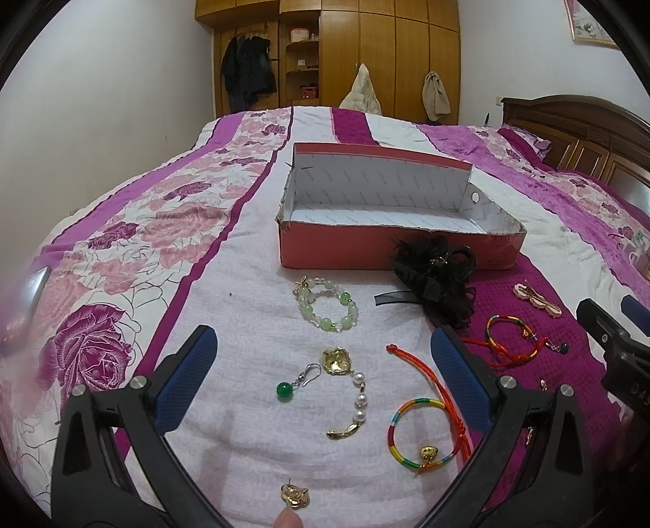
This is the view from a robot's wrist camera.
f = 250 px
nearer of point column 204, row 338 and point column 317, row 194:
point column 204, row 338
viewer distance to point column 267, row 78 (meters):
2.355
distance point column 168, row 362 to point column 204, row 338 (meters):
0.023
